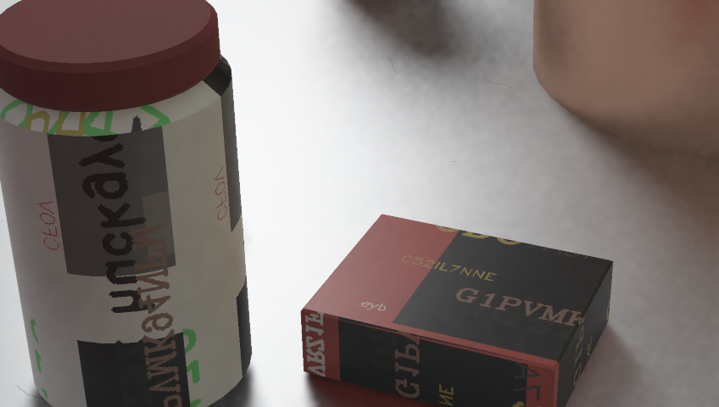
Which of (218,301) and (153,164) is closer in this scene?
(153,164)

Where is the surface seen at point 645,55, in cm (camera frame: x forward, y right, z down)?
(59.9, 12.1, -6.2)

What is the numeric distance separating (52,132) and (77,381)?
87 mm

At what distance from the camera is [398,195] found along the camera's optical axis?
0.584m

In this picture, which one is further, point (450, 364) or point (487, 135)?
point (487, 135)

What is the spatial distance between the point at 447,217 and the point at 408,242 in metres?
0.069

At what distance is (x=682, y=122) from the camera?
60.5 centimetres

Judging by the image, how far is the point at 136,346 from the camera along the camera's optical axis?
1.423ft

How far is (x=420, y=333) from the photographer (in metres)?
0.453

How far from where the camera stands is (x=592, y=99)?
24.83 inches

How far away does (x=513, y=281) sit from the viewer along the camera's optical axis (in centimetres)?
47.8

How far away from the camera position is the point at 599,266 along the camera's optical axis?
48.6 cm

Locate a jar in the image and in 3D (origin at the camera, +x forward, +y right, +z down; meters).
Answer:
(124, 201), at (0.409, -0.068, -0.001)

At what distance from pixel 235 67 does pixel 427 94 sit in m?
0.099

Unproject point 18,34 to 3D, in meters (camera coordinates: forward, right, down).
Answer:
(0.410, -0.098, -0.049)

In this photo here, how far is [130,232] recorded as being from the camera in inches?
16.30

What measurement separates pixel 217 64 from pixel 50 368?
11.2cm

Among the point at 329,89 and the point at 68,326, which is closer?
the point at 68,326
